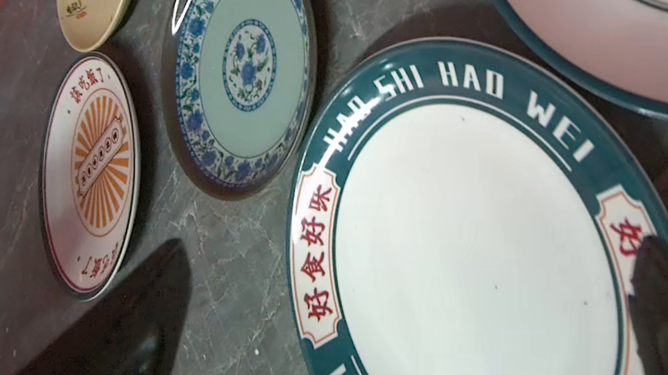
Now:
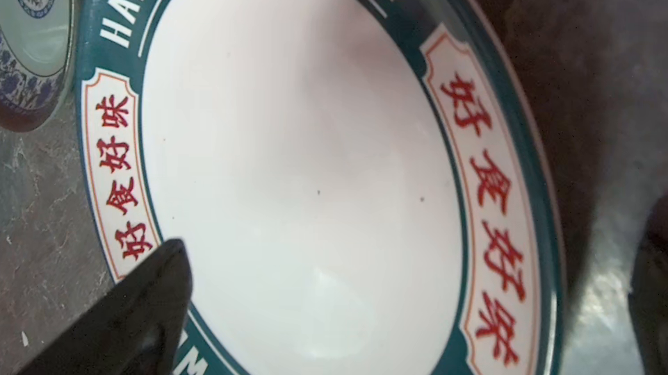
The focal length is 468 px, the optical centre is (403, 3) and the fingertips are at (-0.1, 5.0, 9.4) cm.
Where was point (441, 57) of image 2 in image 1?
[614, 205]
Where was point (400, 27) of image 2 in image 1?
[581, 179]
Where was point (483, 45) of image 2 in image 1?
[651, 204]
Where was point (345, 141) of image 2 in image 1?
[525, 250]
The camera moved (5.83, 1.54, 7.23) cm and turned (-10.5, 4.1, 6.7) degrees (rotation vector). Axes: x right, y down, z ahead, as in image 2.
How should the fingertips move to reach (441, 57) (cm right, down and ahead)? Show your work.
Same point in image 1: (614, 205)
Lens distortion: small
With the camera's turn undone = (614, 205) rotated by (10.5, -4.1, -6.7) degrees = (580, 84)
Shift in x = 580 − 441 = 139 px
Pixels from centre = 580 − 403 = 177 px
Depth = (focal length × move right − pixels from centre × move ahead) / shift = (468 × 5.83 − 177 × 7.23) / 139 = (2728.44 − 1279.71) / 139 = 1448.73 / 139 = 10.4 cm
Right of the camera = (x − centre x) × depth / focal length = (441 − 403) × 10.4 / 468 = 0.8 cm
Down from the camera = (y − centre y) × depth / focal length = (57 − 3) × 10.4 / 468 = 1.2 cm
From the fingertips = (right, down, depth) − fingertips = (0.8, 1.2, 10.4) − (-0.1, 5.0, 9.4) = (0.9, -3.8, 1.0) cm
Would the fingertips close on that exact spot? no
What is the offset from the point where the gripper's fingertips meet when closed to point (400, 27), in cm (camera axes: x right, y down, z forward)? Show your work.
Same point in image 1: (581, 179)
Lens distortion: small
With the camera's turn undone = (581, 179) rotated by (10.5, -4.1, -6.7) degrees = (550, 65)
Shift in x = 550 − 400 = 150 px
Pixels from centre = 550 − 403 = 147 px
Depth = (focal length × move right − pixels from centre × move ahead) / shift = (468 × 5.83 − 147 × 7.23) / 150 = (2728.44 − 1062.81) / 150 = 1665.63 / 150 = 11.1 cm
Right of the camera = (x − centre x) × depth / focal length = (400 − 403) × 11.1 / 468 = -0.1 cm
Down from the camera = (y − centre y) × depth / focal length = (27 − 3) × 11.1 / 468 = 0.6 cm
From the fingertips = (right, down, depth) − fingertips = (-0.1, 0.6, 11.1) − (-0.1, 5.0, 9.4) = (0.0, -4.4, 1.7) cm
Would the fingertips close on that exact spot? no
